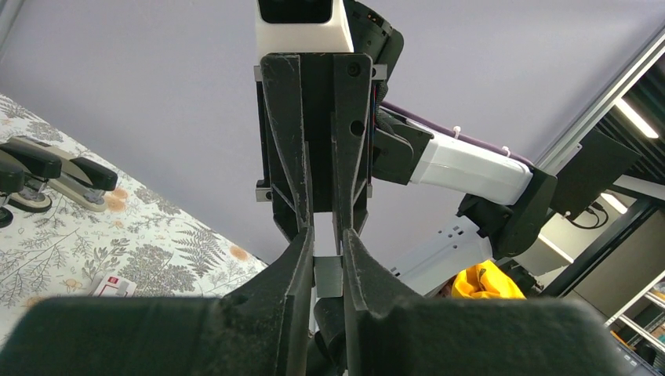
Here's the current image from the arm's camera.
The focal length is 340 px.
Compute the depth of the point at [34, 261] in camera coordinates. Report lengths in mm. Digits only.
378
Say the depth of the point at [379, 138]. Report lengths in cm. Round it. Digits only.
29
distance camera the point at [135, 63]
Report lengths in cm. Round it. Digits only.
65
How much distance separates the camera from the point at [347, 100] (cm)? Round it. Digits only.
19
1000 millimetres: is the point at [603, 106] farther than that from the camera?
No
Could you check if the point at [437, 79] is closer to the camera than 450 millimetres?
No
